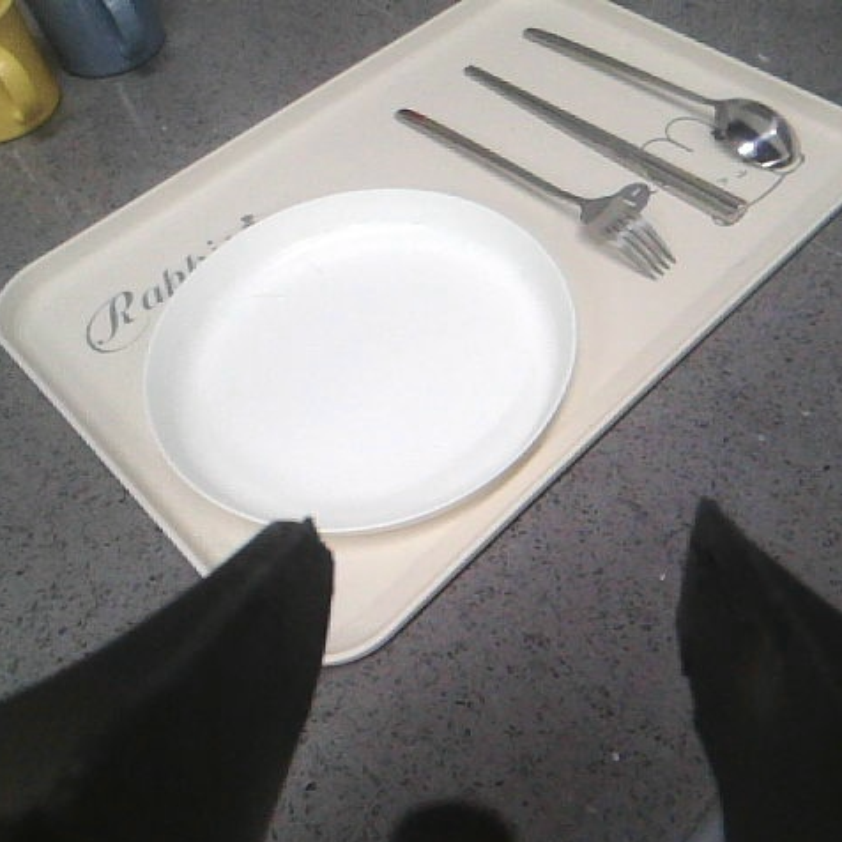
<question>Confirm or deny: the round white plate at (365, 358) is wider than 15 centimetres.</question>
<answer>Yes</answer>
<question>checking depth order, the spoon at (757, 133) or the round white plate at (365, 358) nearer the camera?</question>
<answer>The round white plate</answer>
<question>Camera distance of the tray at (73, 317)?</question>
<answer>Roughly 41.5 centimetres</answer>
